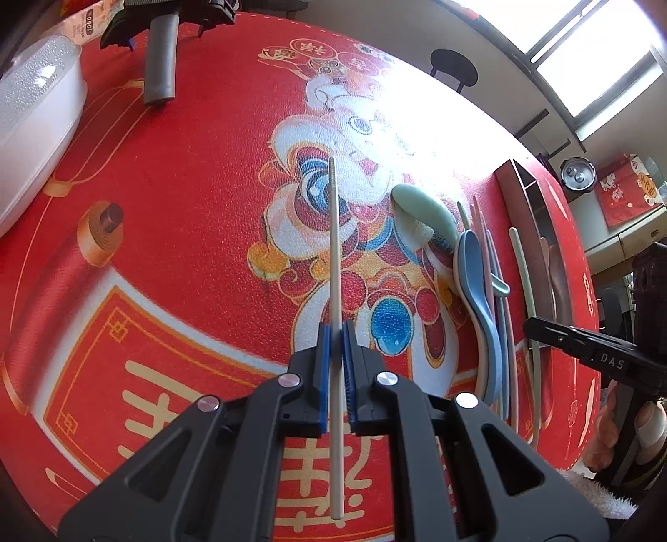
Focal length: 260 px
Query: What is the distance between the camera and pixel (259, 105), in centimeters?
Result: 19.6 centimeters
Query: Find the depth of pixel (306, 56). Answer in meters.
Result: 0.262 meters
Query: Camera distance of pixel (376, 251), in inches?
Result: 7.3 inches
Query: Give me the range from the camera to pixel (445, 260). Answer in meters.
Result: 0.210 meters
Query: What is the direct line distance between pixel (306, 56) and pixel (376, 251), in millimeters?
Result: 297 millimeters
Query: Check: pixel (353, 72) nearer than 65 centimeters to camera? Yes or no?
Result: Yes
